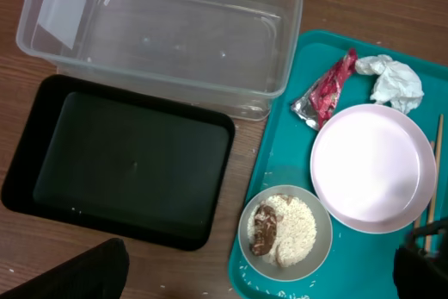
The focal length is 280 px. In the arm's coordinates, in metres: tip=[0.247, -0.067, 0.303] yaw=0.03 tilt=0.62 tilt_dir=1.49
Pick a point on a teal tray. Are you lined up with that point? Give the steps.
Teal tray: at (352, 280)
Where the gripper would land, going straight down: (243, 214)
Error right in the picture ≈ 0.155 m
Error up in the picture ≈ -0.093 m
Picture right, in the arm's axes = (cos(yaw), sin(yaw)) = (cos(0.03), sin(0.03)) = (1.000, 0.030)
Picture up, in the arm's axes = (-sin(yaw), cos(yaw)) = (-0.030, 1.000)
Move = error right × picture right + error up × picture up = 0.155 × (1.000, 0.030) + (-0.093) × (-0.030, 1.000) = (0.158, -0.088) m
New position = tip + move = (0.247, -0.067) + (0.158, -0.088) = (0.405, -0.155) m
Distance to move = √(0.158² + (-0.088)²) = 0.181 m
Lined up (within 0.02 m)? 0.181 ≥ 0.02, so no
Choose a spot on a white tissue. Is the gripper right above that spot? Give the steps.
White tissue: at (397, 86)
Where the gripper would land, going straight down: (243, 214)
Error right in the picture ≈ 0.216 m
Error up in the picture ≈ 0.181 m
Picture right, in the arm's axes = (cos(yaw), sin(yaw)) = (cos(0.03), sin(0.03)) = (1.000, 0.030)
Picture up, in the arm's axes = (-sin(yaw), cos(yaw)) = (-0.030, 1.000)
Move = error right × picture right + error up × picture up = 0.216 × (1.000, 0.030) + 0.181 × (-0.030, 1.000) = (0.211, 0.187) m
New position = tip + move = (0.247, -0.067) + (0.211, 0.187) = (0.458, 0.120) m
Distance to move = √(0.211² + 0.187²) = 0.282 m
Lined up (within 0.02 m)? 0.282 ≥ 0.02, so no
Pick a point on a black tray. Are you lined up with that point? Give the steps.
Black tray: at (117, 169)
Where the gripper would land, going straight down: (243, 214)
Error right in the picture ≈ -0.180 m
Error up in the picture ≈ 0.058 m
Picture right, in the arm's axes = (cos(yaw), sin(yaw)) = (cos(0.03), sin(0.03)) = (1.000, 0.030)
Picture up, in the arm's axes = (-sin(yaw), cos(yaw)) = (-0.030, 1.000)
Move = error right × picture right + error up × picture up = -0.180 × (1.000, 0.030) + 0.058 × (-0.030, 1.000) = (-0.182, 0.053) m
New position = tip + move = (0.247, -0.067) + (-0.182, 0.053) = (0.065, -0.014) m
Distance to move = √((-0.182)² + 0.053²) = 0.190 m
Lined up (within 0.02 m)? 0.190 ≥ 0.02, so no
